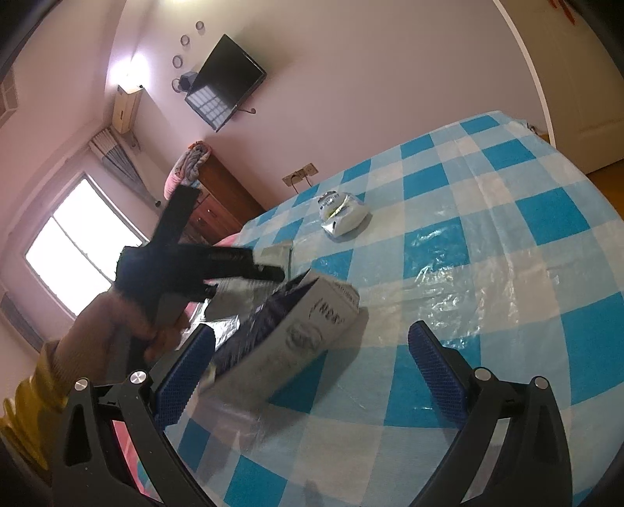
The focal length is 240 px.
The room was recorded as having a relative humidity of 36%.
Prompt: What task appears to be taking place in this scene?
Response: Handling packaged items on a table

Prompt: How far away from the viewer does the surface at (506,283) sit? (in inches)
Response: About 4.7 inches.

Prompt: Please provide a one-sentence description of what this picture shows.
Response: The picture shows a tilted view of a room in which a hand holds a black gripper-like device near a package on a table with a blue and white checked cover, with a shiny silver item further back and a screen mounted on the wall.

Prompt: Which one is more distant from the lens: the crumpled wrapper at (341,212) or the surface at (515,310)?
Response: The crumpled wrapper at (341,212).

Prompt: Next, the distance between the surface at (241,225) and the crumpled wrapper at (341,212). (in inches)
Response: About 77.6 inches.

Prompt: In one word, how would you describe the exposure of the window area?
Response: Overexposed

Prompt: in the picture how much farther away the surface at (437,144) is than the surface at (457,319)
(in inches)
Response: About 6.1 inches.

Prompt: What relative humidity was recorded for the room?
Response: 36%

